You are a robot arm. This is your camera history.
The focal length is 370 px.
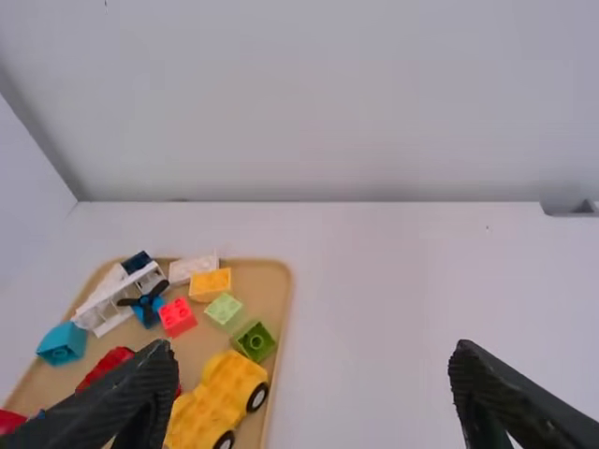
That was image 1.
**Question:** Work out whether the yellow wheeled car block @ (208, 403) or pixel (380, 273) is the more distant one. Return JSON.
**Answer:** {"value": "pixel (380, 273)"}

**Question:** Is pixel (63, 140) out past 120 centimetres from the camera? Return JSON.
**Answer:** {"value": false}

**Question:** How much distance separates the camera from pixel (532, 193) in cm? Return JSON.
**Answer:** {"value_cm": 51.8}

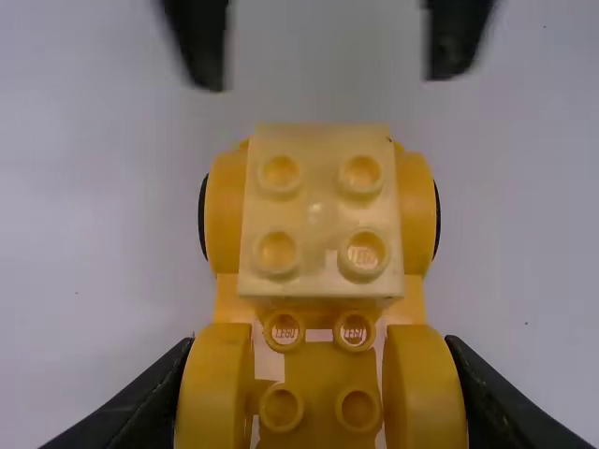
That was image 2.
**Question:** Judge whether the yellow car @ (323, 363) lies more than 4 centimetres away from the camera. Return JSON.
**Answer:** {"value": true}

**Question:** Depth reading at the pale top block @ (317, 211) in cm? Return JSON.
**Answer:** {"value_cm": 7.6}

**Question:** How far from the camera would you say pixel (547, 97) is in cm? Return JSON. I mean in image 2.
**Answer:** {"value_cm": 13.9}

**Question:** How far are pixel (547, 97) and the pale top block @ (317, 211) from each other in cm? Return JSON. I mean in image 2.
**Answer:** {"value_cm": 11.9}

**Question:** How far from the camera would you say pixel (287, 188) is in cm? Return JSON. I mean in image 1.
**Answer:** {"value_cm": 57.8}

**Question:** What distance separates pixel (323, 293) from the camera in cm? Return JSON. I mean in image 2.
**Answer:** {"value_cm": 7.2}

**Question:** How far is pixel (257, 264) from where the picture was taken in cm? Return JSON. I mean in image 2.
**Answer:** {"value_cm": 7.1}

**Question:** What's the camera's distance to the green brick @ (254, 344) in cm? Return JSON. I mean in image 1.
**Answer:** {"value_cm": 37.8}

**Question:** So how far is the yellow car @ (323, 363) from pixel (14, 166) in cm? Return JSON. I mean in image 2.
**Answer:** {"value_cm": 12.6}

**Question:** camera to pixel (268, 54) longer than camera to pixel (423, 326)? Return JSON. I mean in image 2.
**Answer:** {"value": true}

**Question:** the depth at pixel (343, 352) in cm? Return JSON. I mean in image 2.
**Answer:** {"value_cm": 8.3}

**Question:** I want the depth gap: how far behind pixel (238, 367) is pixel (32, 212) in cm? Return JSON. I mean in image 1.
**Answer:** {"value_cm": 19.2}

